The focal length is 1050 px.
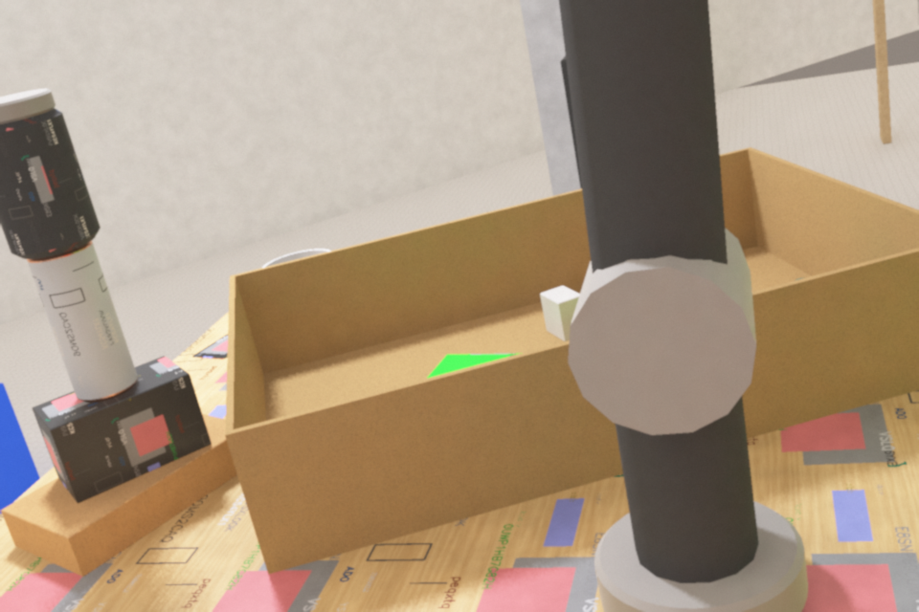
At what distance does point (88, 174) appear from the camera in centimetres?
395.9

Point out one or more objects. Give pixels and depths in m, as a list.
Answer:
- can (84, 323): 0.857 m
- block (559, 310): 1.061 m

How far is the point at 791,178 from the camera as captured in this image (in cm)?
109.8

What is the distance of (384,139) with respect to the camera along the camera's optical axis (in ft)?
14.694

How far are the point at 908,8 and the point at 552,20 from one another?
137.09 inches

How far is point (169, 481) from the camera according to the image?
89.2 centimetres

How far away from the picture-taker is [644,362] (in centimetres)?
55.9

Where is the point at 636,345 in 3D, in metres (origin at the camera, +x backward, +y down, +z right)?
(-0.556, 0.021, 0.094)

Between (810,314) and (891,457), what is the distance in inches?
4.80

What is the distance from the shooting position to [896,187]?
11.113 feet

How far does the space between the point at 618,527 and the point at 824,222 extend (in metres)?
0.499

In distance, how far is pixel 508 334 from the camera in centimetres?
112.4

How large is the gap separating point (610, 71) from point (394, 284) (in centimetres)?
65.4

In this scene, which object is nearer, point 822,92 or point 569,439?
point 569,439

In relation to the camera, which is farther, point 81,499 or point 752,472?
point 81,499

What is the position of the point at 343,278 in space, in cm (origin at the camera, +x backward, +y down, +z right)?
(-113.8, -3.0, -12.7)

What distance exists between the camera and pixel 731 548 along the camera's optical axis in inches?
24.37

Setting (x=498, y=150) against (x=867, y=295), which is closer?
(x=867, y=295)
